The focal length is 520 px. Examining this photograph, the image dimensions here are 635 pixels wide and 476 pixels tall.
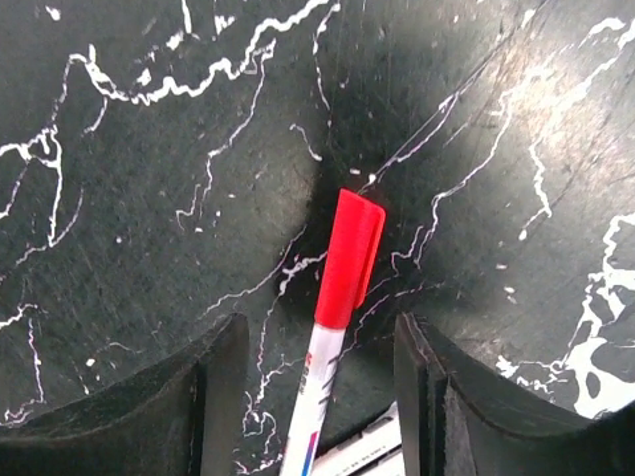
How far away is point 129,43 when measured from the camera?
0.159 metres

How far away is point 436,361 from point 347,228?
0.196 feet

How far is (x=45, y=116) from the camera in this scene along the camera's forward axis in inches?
6.76

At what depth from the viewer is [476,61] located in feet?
0.461

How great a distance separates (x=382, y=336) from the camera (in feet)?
0.557

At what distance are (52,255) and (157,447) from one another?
0.455 feet

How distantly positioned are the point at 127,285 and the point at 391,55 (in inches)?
4.57

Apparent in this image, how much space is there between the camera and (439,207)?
154 mm

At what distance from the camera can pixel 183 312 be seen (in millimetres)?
183

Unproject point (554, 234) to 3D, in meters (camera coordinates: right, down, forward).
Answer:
(0.070, -0.001, 0.149)

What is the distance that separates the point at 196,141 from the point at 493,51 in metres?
0.090

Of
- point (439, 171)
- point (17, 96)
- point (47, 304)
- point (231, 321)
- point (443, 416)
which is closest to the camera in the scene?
point (443, 416)

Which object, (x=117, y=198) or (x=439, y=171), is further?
(x=117, y=198)

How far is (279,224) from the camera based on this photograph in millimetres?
166

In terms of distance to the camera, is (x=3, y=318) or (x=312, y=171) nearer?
(x=312, y=171)

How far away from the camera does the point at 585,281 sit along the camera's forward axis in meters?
0.151

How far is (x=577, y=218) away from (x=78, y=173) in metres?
0.156

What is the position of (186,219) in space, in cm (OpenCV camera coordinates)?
(-4.2, -0.6, 17.2)

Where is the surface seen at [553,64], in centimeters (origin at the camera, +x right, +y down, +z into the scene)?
(6.3, -4.6, 13.7)

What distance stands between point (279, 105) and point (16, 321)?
0.429 feet

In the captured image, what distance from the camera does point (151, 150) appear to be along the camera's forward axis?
0.551ft

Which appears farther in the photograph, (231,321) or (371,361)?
(371,361)

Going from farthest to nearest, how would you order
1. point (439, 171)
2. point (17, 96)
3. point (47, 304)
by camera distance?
point (47, 304), point (17, 96), point (439, 171)
